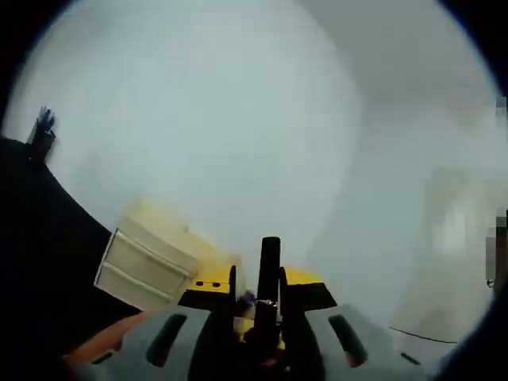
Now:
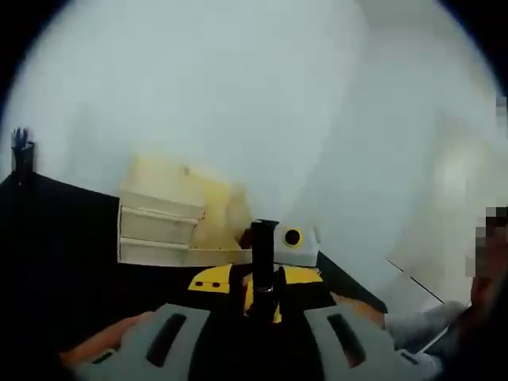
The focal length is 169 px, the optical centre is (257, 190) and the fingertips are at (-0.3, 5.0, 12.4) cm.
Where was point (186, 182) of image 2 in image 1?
[183, 237]
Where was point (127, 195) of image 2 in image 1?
[125, 221]
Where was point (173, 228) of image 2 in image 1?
[161, 273]
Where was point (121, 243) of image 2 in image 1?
[103, 267]
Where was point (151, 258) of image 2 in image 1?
[129, 296]
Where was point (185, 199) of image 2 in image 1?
[180, 247]
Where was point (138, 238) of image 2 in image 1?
[123, 269]
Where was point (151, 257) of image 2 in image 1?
[129, 295]
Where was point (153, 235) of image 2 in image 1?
[139, 272]
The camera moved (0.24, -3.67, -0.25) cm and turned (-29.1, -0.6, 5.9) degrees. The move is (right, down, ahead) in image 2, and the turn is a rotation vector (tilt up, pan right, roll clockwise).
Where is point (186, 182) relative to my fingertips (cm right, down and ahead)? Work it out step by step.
In image 1: (183, 237)
Lens distortion: too large to triangulate
Estimated depth ≈ 31.9 cm
Right of the camera ≈ -14.4 cm
Down from the camera ≈ -1.6 cm
From the fingertips = (right, down, depth) - fingertips = (-14.4, -1.6, 31.9) - (-0.3, 5.0, 12.4) = (-14.1, -6.6, 19.5) cm
If I closed now, would that point be between the fingertips? no
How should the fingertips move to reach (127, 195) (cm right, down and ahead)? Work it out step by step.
In image 1: (125, 221)
Lens distortion: too large to triangulate
Estimated depth ≈ 17.2 cm
Right of the camera ≈ -17.0 cm
Down from the camera ≈ 0.6 cm
From the fingertips = (right, down, depth) - fingertips = (-17.0, 0.6, 17.2) - (-0.3, 5.0, 12.4) = (-16.7, -4.4, 4.8) cm
If I closed now, would that point be between the fingertips? no
